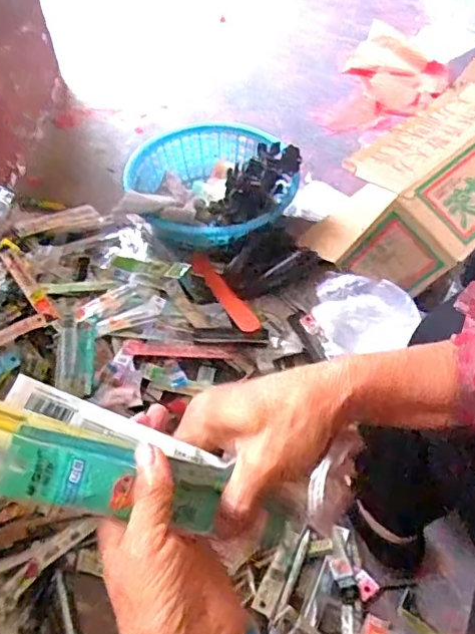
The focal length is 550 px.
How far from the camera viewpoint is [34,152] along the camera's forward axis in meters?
1.261

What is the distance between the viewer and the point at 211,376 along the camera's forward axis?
2.854ft

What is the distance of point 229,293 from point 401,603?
518 mm

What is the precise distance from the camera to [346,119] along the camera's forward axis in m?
1.317

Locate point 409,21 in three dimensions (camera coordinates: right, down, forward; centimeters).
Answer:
(52.5, -90.2, 168.8)

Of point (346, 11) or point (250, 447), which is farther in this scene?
point (346, 11)

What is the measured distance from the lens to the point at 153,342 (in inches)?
34.45

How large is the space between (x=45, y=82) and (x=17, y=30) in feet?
0.467

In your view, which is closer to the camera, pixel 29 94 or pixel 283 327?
pixel 283 327

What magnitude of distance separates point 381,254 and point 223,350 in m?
0.284

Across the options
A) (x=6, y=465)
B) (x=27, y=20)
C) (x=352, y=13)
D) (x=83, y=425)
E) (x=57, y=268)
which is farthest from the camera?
(x=352, y=13)

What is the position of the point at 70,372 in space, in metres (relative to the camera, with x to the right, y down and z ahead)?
(-0.244, 0.081, 0.812)

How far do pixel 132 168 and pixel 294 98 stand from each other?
1.679 feet

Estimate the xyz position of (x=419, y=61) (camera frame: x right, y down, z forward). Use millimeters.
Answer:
(437, -613, 1328)

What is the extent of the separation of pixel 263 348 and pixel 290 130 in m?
0.625

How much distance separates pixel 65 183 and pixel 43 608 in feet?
3.074

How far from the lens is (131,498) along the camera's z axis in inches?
11.32

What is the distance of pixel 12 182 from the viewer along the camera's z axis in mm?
1211

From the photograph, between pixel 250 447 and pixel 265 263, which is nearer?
pixel 250 447

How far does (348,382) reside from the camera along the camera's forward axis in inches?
12.08

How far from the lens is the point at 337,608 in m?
0.661

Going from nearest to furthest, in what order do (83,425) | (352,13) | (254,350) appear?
(83,425) → (254,350) → (352,13)

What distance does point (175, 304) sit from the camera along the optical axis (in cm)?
92.5
